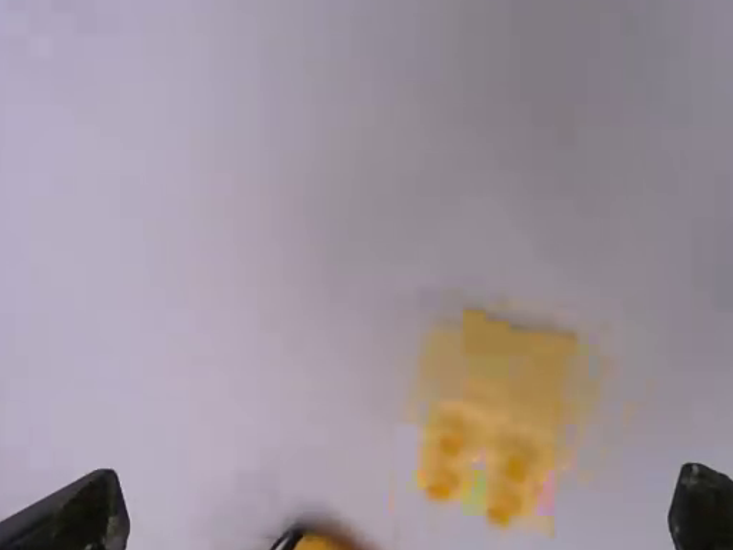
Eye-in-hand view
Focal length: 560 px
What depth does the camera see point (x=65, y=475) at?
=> 27.8 cm, roughly.
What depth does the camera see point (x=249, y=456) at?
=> 21.1 cm, roughly.
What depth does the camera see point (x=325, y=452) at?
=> 19.3 cm, roughly.
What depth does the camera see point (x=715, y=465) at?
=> 13.5 cm, roughly.
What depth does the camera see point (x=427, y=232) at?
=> 14.1 cm, roughly.
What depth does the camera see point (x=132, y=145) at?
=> 16.8 cm, roughly.
